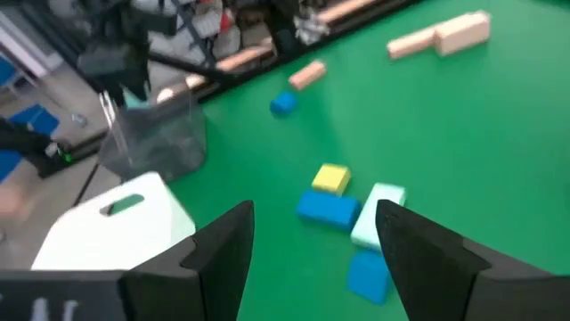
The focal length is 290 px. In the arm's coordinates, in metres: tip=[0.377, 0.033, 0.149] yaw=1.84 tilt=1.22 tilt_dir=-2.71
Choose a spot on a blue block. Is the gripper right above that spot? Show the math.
Blue block: at (367, 274)
Spot straight below the gripper: below the picture
Gap right in the picture: about -0.003 m
Gap up in the picture: about 0.040 m
Picture right, in the arm's axes = (cos(yaw), sin(yaw)) = (cos(1.84), sin(1.84)) = (-0.266, 0.964)
Picture up, in the arm's axes = (-sin(yaw), cos(yaw)) = (-0.964, -0.266)
Move = gap right * picture right + gap up * picture up = -0.003 * (-0.266, 0.964) + 0.040 * (-0.964, -0.266) = (-0.038, -0.014) m
Target = tip + move = (0.377, 0.033) + (-0.038, -0.014) = (0.339, 0.019) m
Distance to move = sqrt((-0.038)^2 + (-0.014)^2) = 0.040 m
Lined up (within 0.02 m)? 0.040 >= 0.02, so no
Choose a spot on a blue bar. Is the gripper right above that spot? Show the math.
Blue bar: at (329, 208)
Spot straight below the gripper: below the picture
Gap right in the picture: about -0.027 m
Gap up in the picture: about 0.110 m
Picture right, in the arm's axes = (cos(yaw), sin(yaw)) = (cos(1.84), sin(1.84)) = (-0.266, 0.964)
Picture up, in the arm's axes = (-sin(yaw), cos(yaw)) = (-0.964, -0.266)
Move = gap right * picture right + gap up * picture up = -0.027 * (-0.266, 0.964) + 0.110 * (-0.964, -0.266) = (-0.099, -0.055) m
Target = tip + move = (0.377, 0.033) + (-0.099, -0.055) = (0.278, -0.022) m
Distance to move = sqrt((-0.099)^2 + (-0.055)^2) = 0.113 m
Lined up (within 0.02 m)? 0.113 >= 0.02, so no
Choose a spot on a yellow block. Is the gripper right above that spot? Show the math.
Yellow block: at (331, 178)
Spot straight below the gripper: below the picture
Gap right in the picture: about -0.018 m
Gap up in the picture: about 0.145 m
Picture right, in the arm's axes = (cos(yaw), sin(yaw)) = (cos(1.84), sin(1.84)) = (-0.266, 0.964)
Picture up, in the arm's axes = (-sin(yaw), cos(yaw)) = (-0.964, -0.266)
Move = gap right * picture right + gap up * picture up = -0.018 * (-0.266, 0.964) + 0.145 * (-0.964, -0.266) = (-0.135, -0.056) m
Target = tip + move = (0.377, 0.033) + (-0.135, -0.056) = (0.242, -0.023) m
Distance to move = sqrt((-0.135)^2 + (-0.056)^2) = 0.146 m
Lined up (within 0.02 m)? 0.146 >= 0.02, so no
